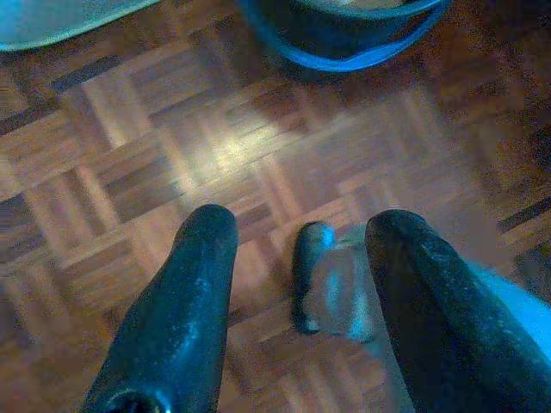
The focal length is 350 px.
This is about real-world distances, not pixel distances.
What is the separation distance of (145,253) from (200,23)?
437mm

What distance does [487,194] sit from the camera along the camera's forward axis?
655mm

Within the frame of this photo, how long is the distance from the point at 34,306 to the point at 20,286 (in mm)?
46

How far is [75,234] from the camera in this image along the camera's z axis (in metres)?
0.644

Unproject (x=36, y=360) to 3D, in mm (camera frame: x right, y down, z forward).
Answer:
(-446, 282, 639)

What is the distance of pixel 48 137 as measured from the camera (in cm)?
64.1

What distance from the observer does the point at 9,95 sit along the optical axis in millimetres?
635

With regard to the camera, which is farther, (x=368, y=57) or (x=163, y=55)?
(x=163, y=55)

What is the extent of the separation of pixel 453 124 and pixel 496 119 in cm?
8.4

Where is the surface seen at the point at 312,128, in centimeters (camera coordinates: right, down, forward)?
(6.4, -14.7, 64.8)

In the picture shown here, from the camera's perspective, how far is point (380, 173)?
64.9 centimetres

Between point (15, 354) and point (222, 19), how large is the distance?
0.723 meters

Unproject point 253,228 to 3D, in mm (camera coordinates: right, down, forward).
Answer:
(-45, 39, 645)

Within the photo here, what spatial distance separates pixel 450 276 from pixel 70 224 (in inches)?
28.09

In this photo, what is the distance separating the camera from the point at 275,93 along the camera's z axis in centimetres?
63.9

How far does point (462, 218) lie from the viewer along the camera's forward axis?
2.151 feet

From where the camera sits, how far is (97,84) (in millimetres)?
631

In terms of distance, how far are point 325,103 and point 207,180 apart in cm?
26.3

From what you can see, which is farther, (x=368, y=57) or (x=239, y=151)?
(x=239, y=151)

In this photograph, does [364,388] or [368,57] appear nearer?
[368,57]

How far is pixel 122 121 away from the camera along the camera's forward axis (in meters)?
0.641
